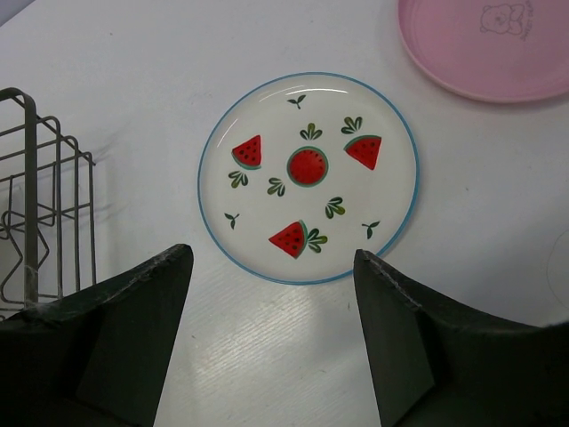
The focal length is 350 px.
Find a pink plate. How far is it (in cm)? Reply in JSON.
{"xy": [492, 51], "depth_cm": 32.5}
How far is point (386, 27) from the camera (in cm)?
35.9
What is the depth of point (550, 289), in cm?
27.1
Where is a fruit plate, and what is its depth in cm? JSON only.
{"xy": [308, 173], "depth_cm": 33.2}
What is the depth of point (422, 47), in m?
0.342
